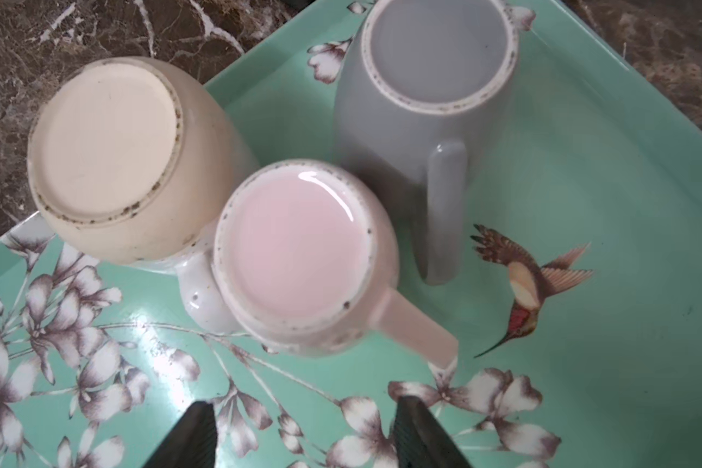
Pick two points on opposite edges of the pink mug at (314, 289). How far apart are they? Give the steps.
Physical size ≈ 5.7 cm
Opposite edges: (243, 328), (397, 245)
Apparent size = sqrt((397 - 243)^2 + (328 - 245)^2) = 175 px
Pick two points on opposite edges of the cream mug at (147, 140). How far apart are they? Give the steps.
Physical size ≈ 8.0 cm
Opposite edges: (80, 251), (189, 74)
Apparent size = sqrt((189 - 80)^2 + (251 - 74)^2) = 208 px
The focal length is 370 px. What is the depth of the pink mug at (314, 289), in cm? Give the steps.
Distance from the camera = focal length * physical size / apparent size = 370 * 5.7 / 175 = 12.1 cm
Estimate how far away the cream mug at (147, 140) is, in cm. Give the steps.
Distance from the camera = focal length * physical size / apparent size = 370 * 8.0 / 208 = 14.2 cm
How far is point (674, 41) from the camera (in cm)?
22.2
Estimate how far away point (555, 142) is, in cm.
21.4
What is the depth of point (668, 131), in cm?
19.9
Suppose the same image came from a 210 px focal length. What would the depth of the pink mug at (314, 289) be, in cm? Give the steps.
Distance from the camera = focal length * physical size / apparent size = 210 * 5.7 / 175 = 6.8 cm
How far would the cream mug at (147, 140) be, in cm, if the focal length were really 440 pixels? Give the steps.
Distance from the camera = focal length * physical size / apparent size = 440 * 8.0 / 208 = 16.9 cm
